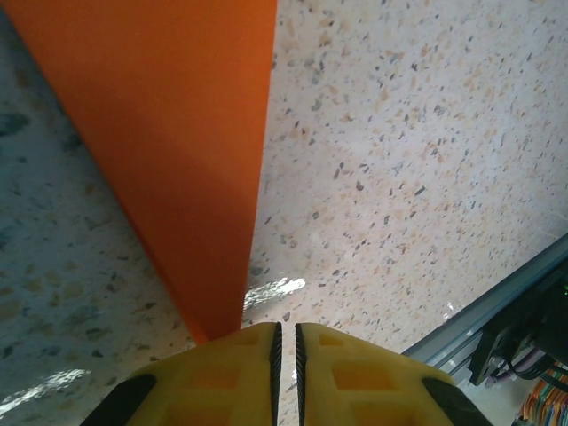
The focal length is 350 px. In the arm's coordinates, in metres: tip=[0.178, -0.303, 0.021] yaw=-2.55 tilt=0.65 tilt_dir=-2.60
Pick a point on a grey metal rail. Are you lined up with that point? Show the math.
Grey metal rail: pixel (501, 306)
Where the gripper would land, going straight down: (264, 313)
Offset right in the picture ≈ 0.213 m
Offset up in the picture ≈ -0.119 m (as if seen from straight overhead; perspective puts the point's pixel above the landing spot)
Picture right, in the arm's axes = (cos(yaw), sin(yaw)) = (cos(-2.55), sin(-2.55)) = (-0.830, -0.558)
Picture up, in the arm's axes = (-sin(yaw), cos(yaw)) = (0.558, -0.830)
Move = offset right * picture right + offset up * picture up = 0.213 * (-0.830, -0.558) + (-0.119) * (0.558, -0.830) = (-0.243, -0.020) m
New position = tip + move = (0.178, -0.303) + (-0.243, -0.020) = (-0.065, -0.323) m
Length of the move = sqrt((-0.243)^2 + (-0.020)^2) = 0.244 m
Lined up (within 0.02 m)? 0.244 >= 0.02, so no
